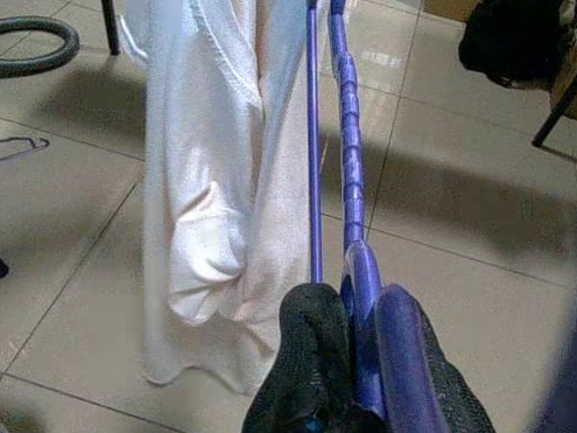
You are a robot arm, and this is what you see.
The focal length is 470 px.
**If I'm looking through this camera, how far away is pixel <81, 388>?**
81.6 cm.

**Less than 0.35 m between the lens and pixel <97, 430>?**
no

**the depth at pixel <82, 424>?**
It's 78.4 cm away.

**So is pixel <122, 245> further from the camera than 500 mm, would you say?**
yes

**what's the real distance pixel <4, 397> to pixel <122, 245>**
Around 33.5 cm.

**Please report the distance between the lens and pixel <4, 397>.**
I'd estimate 79.7 cm.

